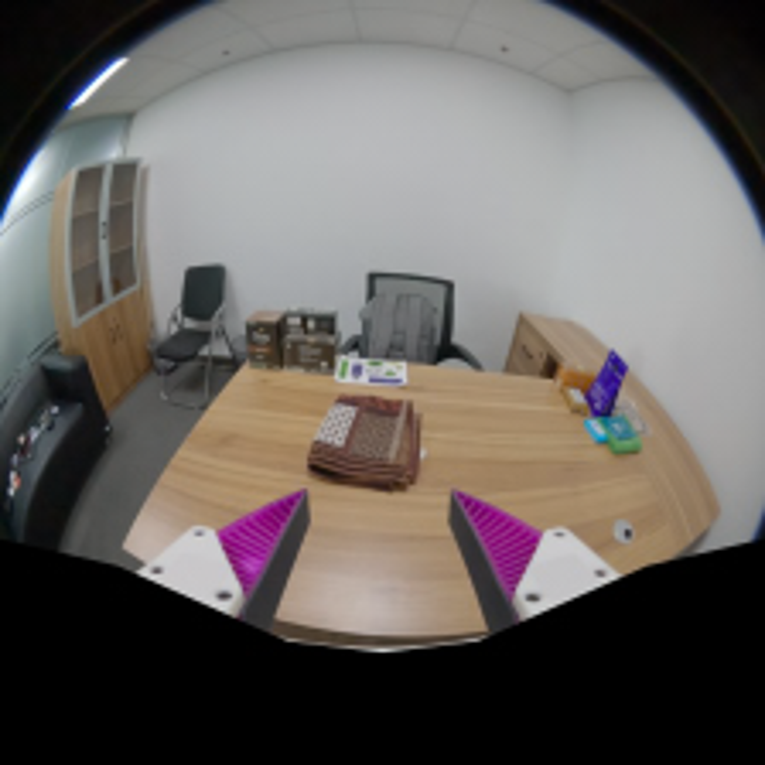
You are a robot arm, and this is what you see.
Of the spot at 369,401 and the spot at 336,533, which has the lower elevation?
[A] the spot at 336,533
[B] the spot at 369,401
[A] the spot at 336,533
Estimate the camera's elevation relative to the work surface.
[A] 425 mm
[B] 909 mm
[A] 425 mm
